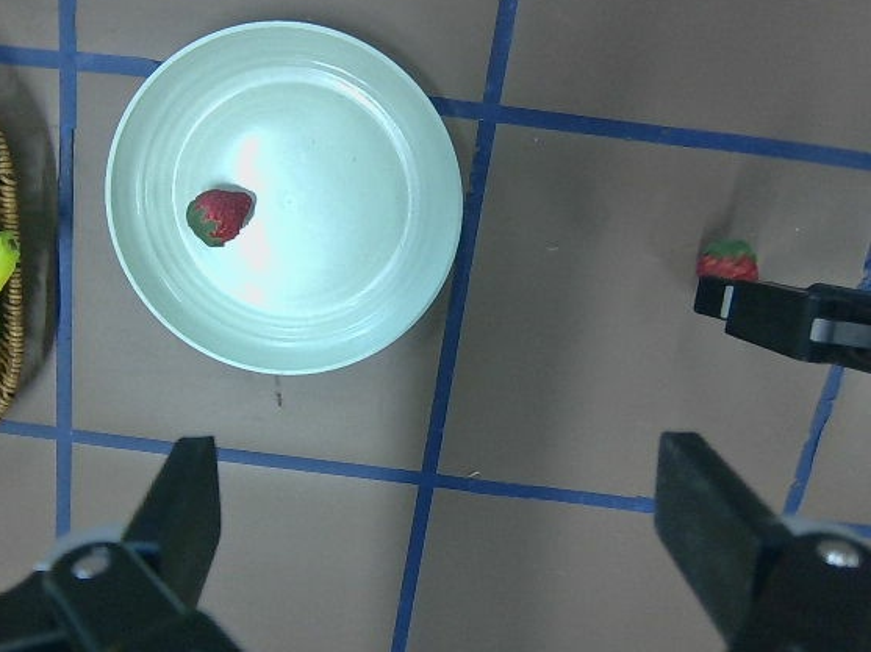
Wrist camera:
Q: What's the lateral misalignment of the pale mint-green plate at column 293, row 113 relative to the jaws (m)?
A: left by 0.068 meters
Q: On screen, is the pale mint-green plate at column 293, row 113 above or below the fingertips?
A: above
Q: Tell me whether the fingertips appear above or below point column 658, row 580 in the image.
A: above
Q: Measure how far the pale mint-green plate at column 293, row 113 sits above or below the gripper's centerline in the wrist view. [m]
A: up by 0.075 meters
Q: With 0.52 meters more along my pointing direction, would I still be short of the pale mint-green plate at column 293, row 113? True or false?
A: false
